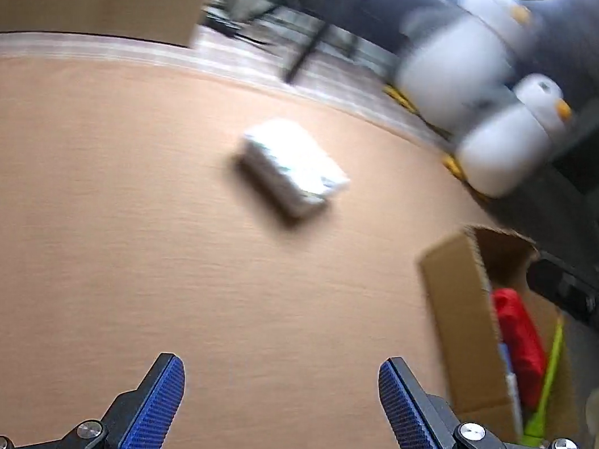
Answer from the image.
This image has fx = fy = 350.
Input: Checking: how far is the red pouch at (x=515, y=334) from my camera right now? [cm]
Output: 25.9 cm
Input: What's the depth of the cardboard box at (x=456, y=310) in this frame? [cm]
Output: 26.6 cm
Input: What's the depth to the green tube at (x=544, y=390)? [cm]
Output: 24.8 cm
Input: To pick up the white tissue pack at (x=294, y=167), how wide is it across? [cm]
Output: 8.1 cm
Input: What's the depth to the white tissue pack at (x=294, y=167)? [cm]
Output: 24.7 cm
Input: What's the spatial distance between the cardboard box at (x=456, y=310) and the green tube at (x=544, y=390)? [cm]
Output: 13.2 cm
